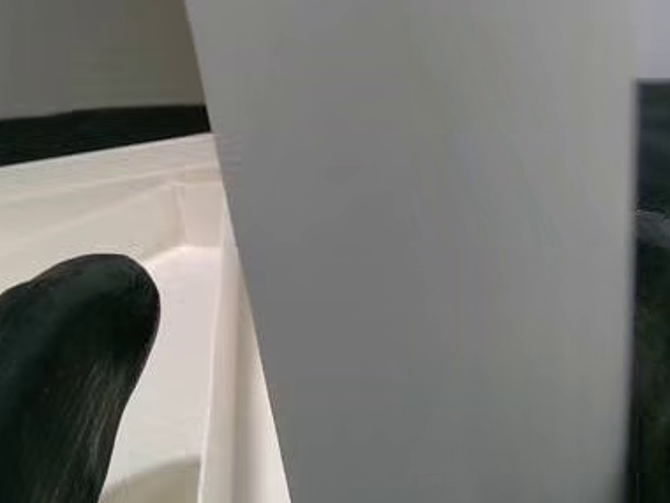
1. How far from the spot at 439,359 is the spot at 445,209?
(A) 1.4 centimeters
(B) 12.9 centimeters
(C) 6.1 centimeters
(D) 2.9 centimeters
A
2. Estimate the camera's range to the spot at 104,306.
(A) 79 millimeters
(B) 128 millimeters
A
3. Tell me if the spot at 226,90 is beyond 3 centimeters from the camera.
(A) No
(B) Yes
B
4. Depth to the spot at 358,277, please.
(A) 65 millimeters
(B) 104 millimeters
A
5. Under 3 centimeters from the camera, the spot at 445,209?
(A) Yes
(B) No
B
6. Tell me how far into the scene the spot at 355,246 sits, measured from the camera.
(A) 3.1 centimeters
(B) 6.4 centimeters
B
